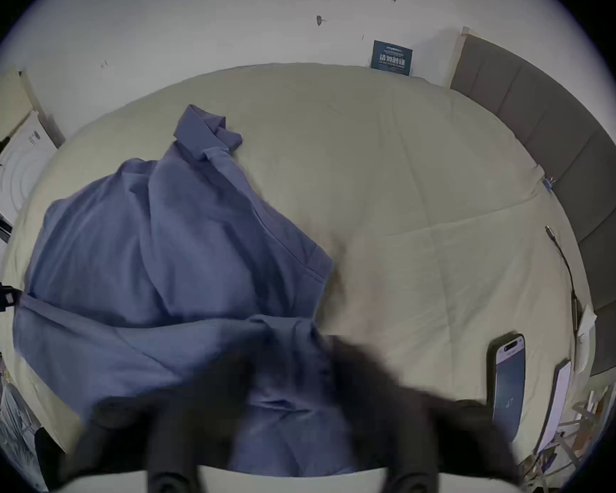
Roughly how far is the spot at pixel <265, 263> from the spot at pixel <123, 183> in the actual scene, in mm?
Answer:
About 205 millimetres, straight-line.
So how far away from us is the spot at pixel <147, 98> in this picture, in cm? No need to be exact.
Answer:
Somewhere near 47 centimetres.
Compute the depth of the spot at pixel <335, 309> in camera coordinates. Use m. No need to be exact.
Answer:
About 0.16 metres.
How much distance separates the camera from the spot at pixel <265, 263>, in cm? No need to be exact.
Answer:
Approximately 14 centimetres.
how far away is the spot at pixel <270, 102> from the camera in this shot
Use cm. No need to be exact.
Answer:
32 centimetres or so.
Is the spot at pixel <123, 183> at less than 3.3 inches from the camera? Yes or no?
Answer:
No
